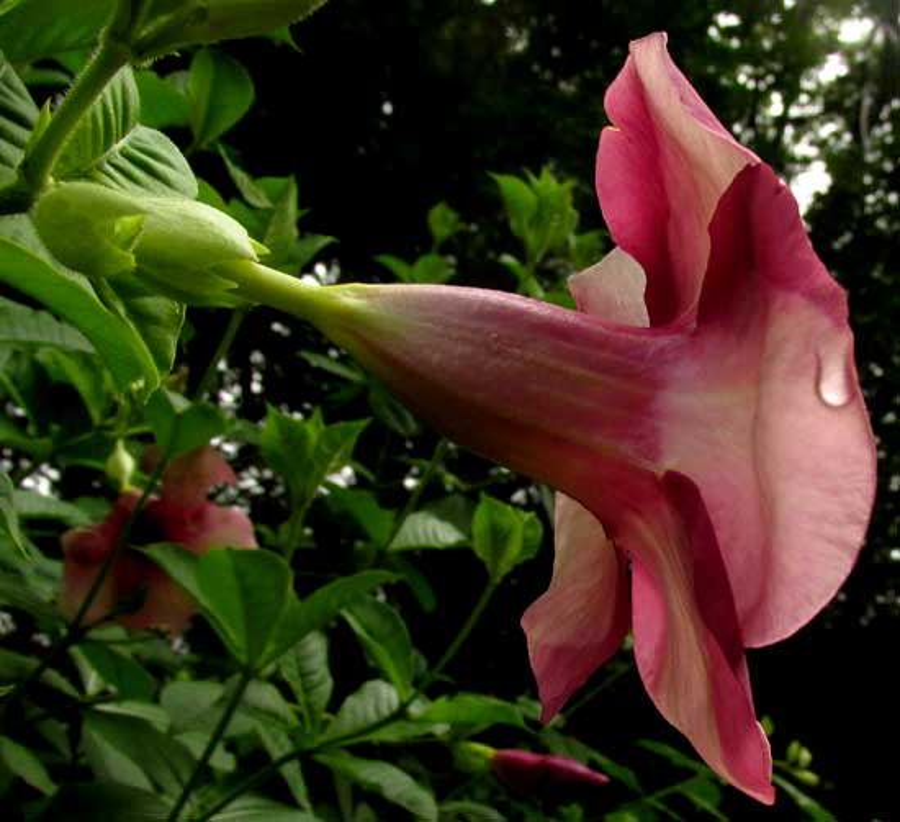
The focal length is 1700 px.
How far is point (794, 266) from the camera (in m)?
0.146
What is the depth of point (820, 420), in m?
0.145
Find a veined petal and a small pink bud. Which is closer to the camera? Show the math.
Veined petal: at (773, 415), depth ≈ 14.7 cm
Small pink bud: at (540, 770), depth ≈ 35.4 cm
Depths: 14.7 < 35.4
Answer: veined petal
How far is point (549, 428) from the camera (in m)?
0.159
